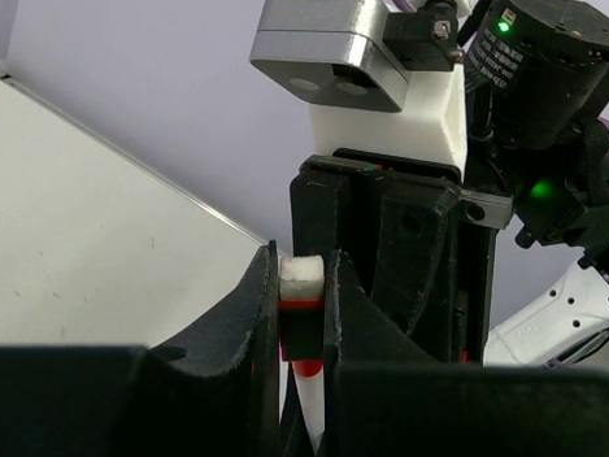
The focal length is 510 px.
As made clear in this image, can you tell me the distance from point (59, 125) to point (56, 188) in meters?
0.14

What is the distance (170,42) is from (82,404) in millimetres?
783

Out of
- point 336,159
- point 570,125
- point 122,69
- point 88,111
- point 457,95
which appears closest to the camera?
point 457,95

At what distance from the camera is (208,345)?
0.264 ft

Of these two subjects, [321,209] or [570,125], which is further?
[570,125]

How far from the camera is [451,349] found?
7.36 inches

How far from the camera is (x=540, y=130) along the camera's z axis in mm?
210

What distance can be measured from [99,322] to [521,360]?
17.55 inches

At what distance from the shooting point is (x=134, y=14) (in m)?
0.73

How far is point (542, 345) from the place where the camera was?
1.620 ft

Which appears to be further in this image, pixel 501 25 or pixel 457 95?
pixel 501 25

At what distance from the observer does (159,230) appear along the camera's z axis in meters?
0.71

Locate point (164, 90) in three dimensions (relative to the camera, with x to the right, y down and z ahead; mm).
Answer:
(-214, -212, 780)

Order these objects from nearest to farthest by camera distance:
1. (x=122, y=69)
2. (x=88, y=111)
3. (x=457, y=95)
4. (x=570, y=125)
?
(x=457, y=95), (x=570, y=125), (x=122, y=69), (x=88, y=111)

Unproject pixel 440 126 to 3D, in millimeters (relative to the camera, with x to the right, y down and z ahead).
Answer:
(44, -33, 162)

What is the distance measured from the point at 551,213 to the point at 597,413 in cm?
25.2

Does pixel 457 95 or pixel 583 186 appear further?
pixel 583 186

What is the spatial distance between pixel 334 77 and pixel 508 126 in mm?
101

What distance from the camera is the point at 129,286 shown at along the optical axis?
62.4cm

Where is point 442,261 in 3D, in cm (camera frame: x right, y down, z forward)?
(4.5, 1.1, 16.6)

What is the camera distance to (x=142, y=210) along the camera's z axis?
2.374ft

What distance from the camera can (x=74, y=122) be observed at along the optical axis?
0.80m

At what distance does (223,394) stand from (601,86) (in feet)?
0.77
